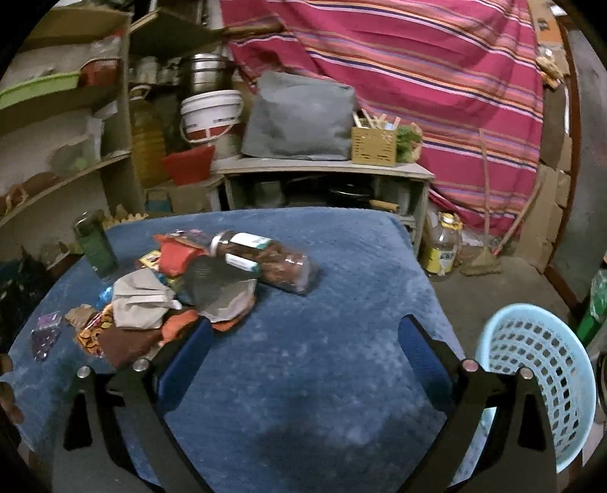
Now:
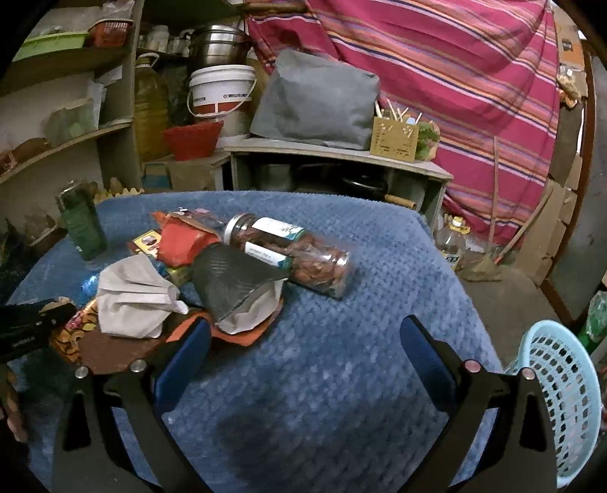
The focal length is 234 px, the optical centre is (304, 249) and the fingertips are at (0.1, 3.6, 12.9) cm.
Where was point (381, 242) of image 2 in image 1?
[345, 244]
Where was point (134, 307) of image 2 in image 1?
[141, 306]
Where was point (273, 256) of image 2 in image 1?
[248, 263]
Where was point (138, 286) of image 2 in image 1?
[144, 290]
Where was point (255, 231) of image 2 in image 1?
[233, 244]
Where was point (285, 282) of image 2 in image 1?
[257, 283]
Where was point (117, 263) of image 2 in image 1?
[127, 275]
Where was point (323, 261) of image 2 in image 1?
[285, 263]
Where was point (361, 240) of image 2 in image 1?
[329, 244]
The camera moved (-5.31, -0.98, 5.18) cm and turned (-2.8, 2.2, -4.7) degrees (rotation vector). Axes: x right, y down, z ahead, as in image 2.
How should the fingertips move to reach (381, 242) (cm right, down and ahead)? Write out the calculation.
In image 1: (345, 244)
Lens distortion: too large to triangulate
Estimated depth ≈ 31.9 cm
Right of the camera ≈ 10.9 cm
Down from the camera ≈ -1.0 cm
From the fingertips = (right, down, depth) - fingertips = (10.9, -1.0, 31.9) - (0.1, 3.6, 12.9) = (10.8, -4.6, 19.0) cm
Would the fingertips close on that exact spot? no
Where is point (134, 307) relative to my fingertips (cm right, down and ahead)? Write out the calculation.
In image 1: (141, 306)
Lens distortion: large, but it has little effect on this depth
Corrected for the turn = (141, 306) rotated by (2.8, -2.2, 4.7) degrees = (125, 281)
Parallax in y = 281 - 307 = -26 px
Pixels from centre = 281 - 249 = 32 px
Depth = (focal length * move down - pixels from centre * move ahead) / parallax = (234 * (-0.98) - 32 * 5.18) / (-26) = (-229.32 - 165.76) / (-26) = -395.08 / (-26) = 15.2 cm
Right of the camera ≈ -14.1 cm
Down from the camera ≈ 4.8 cm
From the fingertips = (right, down, depth) - fingertips = (-14.1, 4.8, 15.2) - (0.1, 3.6, 12.9) = (-14.2, 1.2, 2.3) cm
Would the fingertips close on that exact spot? no
